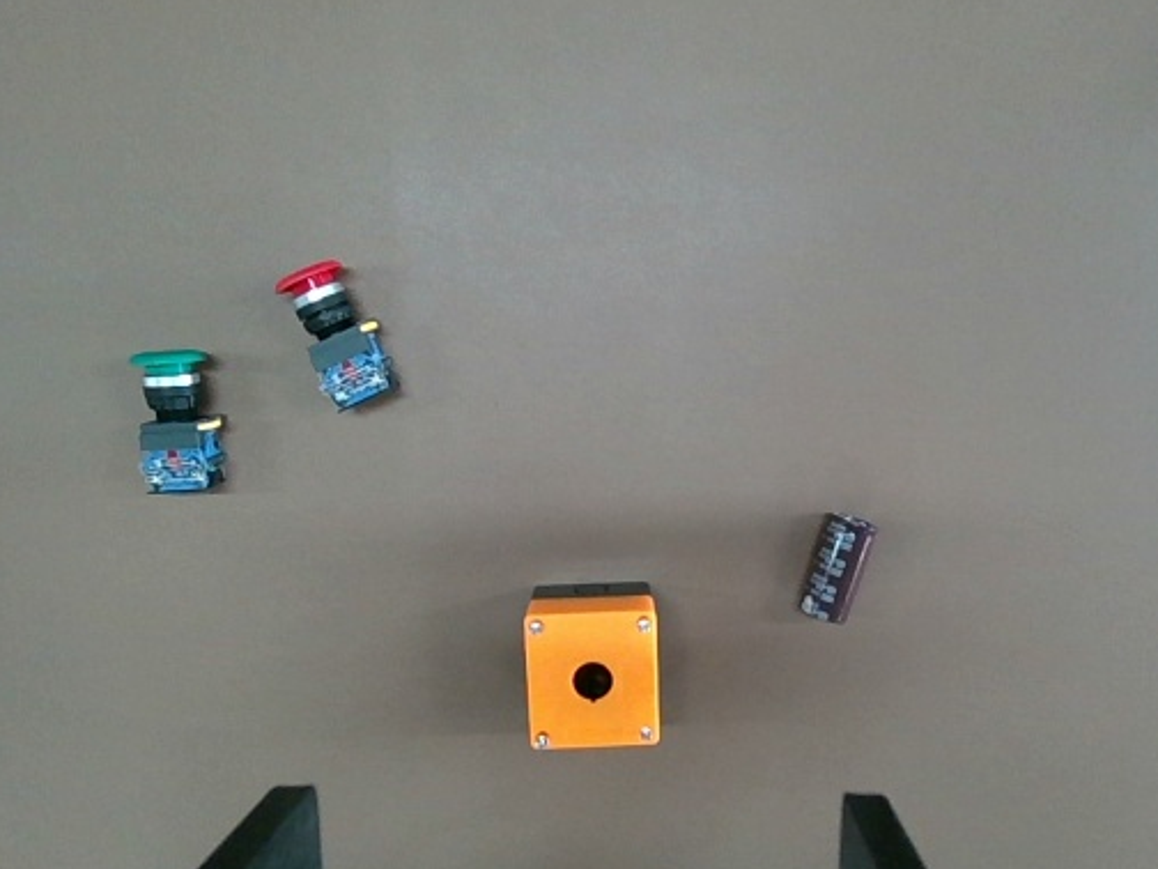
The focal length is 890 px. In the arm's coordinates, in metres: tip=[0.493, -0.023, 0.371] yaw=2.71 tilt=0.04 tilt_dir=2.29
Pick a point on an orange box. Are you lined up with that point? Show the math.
Orange box: at (591, 665)
Spot straight below the gripper: (600, 507)
Error right in the image ≈ -0.006 m
Error up in the image ≈ -0.081 m
Image right, in the arm's axes = (cos(yaw), sin(yaw)) = (cos(2.71), sin(2.71)) = (-0.908, 0.418)
Image up, in the arm's axes = (-sin(yaw), cos(yaw)) = (-0.418, -0.908)
Move = error right × image right + error up × image up = -0.006 × (-0.908, 0.418) + (-0.081) × (-0.418, -0.908) = (0.039, 0.071) m
Target = tip + move = (0.493, -0.023) + (0.039, 0.071) = (0.532, 0.048) m
Length of the move = √(0.039² + 0.071²) = 0.081 m
Lined up (within 0.02 m)? 0.081 ≥ 0.02, so no
